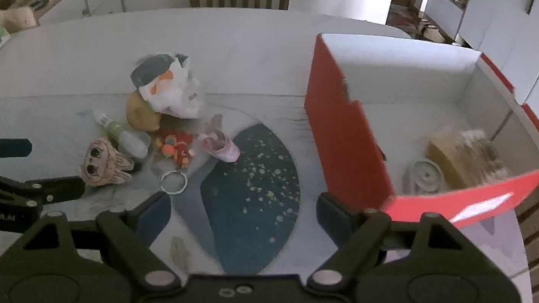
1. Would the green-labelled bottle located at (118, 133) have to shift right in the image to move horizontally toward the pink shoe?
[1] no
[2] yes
[2] yes
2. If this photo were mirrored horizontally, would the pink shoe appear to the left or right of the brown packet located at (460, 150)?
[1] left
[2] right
[2] right
